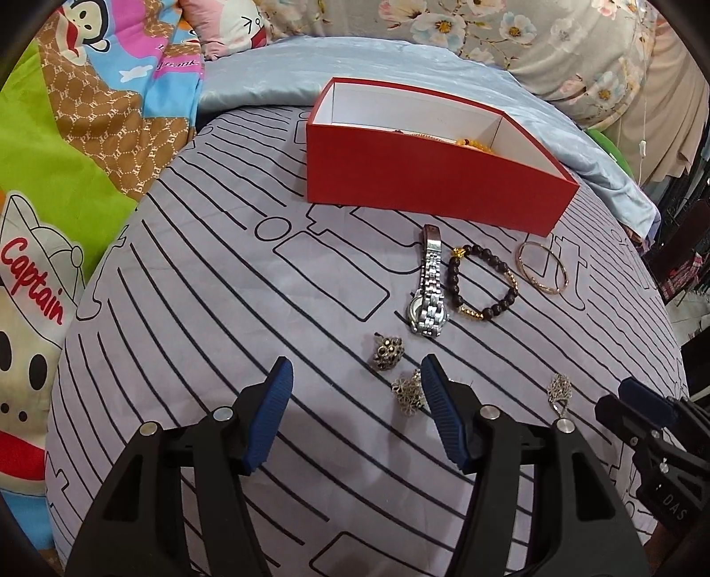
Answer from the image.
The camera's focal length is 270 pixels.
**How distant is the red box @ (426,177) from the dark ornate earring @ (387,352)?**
Somewhere around 125 millimetres.

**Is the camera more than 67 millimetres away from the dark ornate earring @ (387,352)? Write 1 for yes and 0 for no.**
1

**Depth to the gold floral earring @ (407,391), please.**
Roughly 131 millimetres from the viewpoint.

